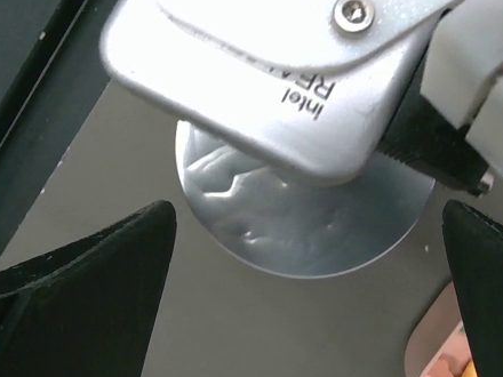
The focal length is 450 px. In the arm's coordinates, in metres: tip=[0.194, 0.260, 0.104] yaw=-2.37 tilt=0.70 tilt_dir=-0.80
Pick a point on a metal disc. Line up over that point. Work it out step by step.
Metal disc: pixel (294, 230)
Spot straight below the gripper: (307, 215)
Gap right in the picture ≈ -0.004 m
Gap up in the picture ≈ -0.004 m
Picture right, in the arm's axes = (cos(yaw), sin(yaw)) = (cos(-2.37), sin(-2.37)) = (-0.717, -0.697)
Picture up, in the arm's axes = (-sin(yaw), cos(yaw)) = (0.697, -0.717)
Move = gap right × picture right + gap up × picture up = -0.004 × (-0.717, -0.697) + (-0.004) × (0.697, -0.717) = (0.000, 0.006) m
New position = tip + move = (0.194, 0.260) + (0.000, 0.006) = (0.194, 0.266) m
Length of the move = √(0.000² + 0.006²) = 0.006 m
Lined up to begin with (within 0.02 m)? 0.006 < 0.02, so yes
